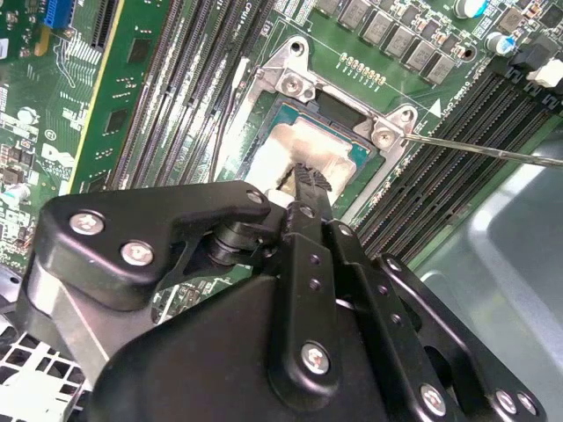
From the camera, how far is the thin locking lever at (484, 150)? Reply in plain English.
Answer:
From where the picture was taken, the thin locking lever at (484, 150) is about 113 mm away.
The cpu at (303, 145) is how far from the camera? Reply in plain English.
Answer:
The z-distance from the camera to the cpu at (303, 145) is 153 mm.
Range to the point at (350, 238)? Reply in plain English.
Answer:
The point at (350, 238) is at a depth of 125 mm.
Am I right that the point at (366, 197) is closer to the camera than the point at (32, 367), or not? Write 1 for yes and 0 for no.
Answer:
1
